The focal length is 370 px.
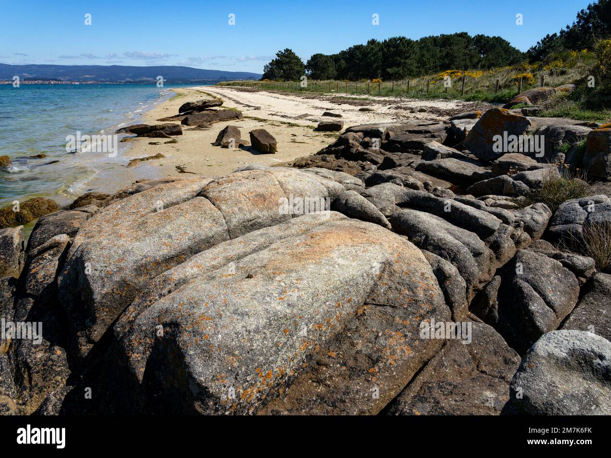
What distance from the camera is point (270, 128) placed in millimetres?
25367

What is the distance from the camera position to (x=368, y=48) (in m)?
71.2

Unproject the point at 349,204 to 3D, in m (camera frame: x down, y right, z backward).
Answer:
(-0.44, 0.79, -6.65)

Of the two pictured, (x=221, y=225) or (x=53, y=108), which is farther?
(x=53, y=108)

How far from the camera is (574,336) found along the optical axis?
3.45m

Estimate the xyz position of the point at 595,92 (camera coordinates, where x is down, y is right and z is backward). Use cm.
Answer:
(-601, 1278, -1643)

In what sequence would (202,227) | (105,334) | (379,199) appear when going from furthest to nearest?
(379,199), (202,227), (105,334)

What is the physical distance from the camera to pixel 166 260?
4951mm

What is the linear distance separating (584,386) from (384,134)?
49.4 ft

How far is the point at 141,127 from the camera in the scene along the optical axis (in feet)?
80.2

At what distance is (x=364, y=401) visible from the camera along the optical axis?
367 cm

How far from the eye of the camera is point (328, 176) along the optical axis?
8557 mm

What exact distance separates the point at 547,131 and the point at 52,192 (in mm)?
17115

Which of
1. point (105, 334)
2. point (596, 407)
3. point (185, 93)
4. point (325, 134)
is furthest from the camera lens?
point (185, 93)

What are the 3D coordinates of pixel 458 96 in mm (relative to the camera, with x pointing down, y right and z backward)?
(-11081, 12779, -31138)

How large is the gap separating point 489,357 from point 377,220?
2.73 metres

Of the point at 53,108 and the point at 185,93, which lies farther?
the point at 185,93

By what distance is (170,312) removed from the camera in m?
3.68

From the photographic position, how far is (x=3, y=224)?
33.7 feet

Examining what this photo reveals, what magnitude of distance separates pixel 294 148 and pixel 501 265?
581 inches

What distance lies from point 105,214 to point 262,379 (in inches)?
153

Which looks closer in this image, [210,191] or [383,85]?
[210,191]

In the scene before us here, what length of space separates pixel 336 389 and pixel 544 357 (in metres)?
1.92
